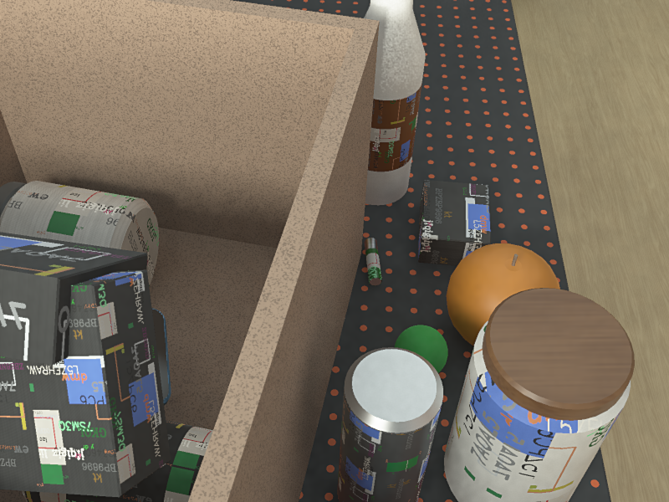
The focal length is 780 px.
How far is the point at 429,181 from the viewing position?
0.668 metres

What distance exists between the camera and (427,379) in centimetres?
41.4

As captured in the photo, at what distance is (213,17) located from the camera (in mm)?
498

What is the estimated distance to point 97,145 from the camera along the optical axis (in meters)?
0.606

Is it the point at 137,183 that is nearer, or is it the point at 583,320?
the point at 583,320

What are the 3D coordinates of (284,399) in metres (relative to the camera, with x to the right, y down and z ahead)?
(-0.024, 0.071, 0.370)

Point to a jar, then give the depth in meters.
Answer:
(538,398), 0.389 meters

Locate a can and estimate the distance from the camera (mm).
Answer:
(387,426), 397 mm

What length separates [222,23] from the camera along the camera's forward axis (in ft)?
1.638

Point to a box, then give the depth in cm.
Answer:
[452, 221], 63.7 cm

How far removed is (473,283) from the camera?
54.7 cm

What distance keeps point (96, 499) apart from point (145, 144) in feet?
0.877

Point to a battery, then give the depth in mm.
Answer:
[373,261], 634 mm

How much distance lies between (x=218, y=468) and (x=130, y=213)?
0.307m

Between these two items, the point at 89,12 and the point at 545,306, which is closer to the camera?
the point at 545,306

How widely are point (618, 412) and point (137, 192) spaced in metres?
0.408

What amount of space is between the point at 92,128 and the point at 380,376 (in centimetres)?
31.9

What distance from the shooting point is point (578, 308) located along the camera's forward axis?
0.427 meters

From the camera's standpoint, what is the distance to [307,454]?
0.510m

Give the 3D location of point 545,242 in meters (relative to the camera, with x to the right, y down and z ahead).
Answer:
(0.182, -0.008, 0.667)

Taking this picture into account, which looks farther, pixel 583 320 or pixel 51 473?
pixel 583 320
